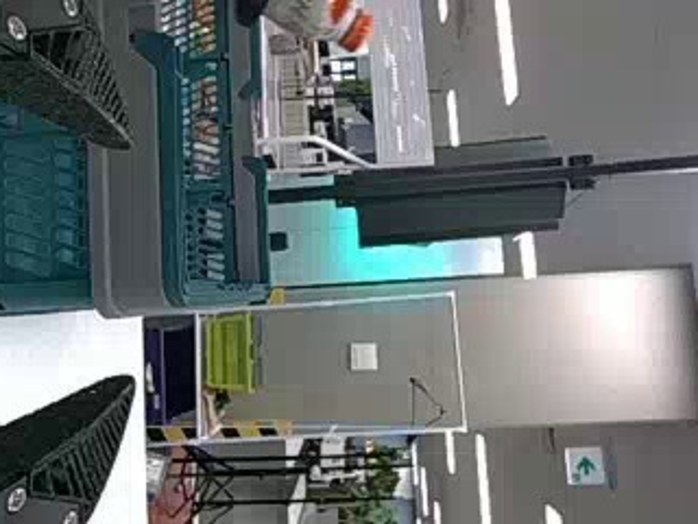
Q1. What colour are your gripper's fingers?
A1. Your gripper's fingers are black.

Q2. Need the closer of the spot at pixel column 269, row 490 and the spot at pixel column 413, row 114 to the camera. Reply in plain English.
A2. The spot at pixel column 413, row 114, by the look of it.

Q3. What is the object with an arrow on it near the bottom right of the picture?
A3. It is a green and white sign with an arrow.

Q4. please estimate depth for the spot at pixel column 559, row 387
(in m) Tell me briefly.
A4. Estimated at 2.24 m.

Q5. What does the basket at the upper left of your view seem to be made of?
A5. It seems to be made of plastic.

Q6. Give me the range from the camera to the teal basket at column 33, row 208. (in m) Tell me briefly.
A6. Approximately 0.31 m.

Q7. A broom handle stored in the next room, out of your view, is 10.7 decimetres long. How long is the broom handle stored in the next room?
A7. The broom handle is 10.7 decimetres long.

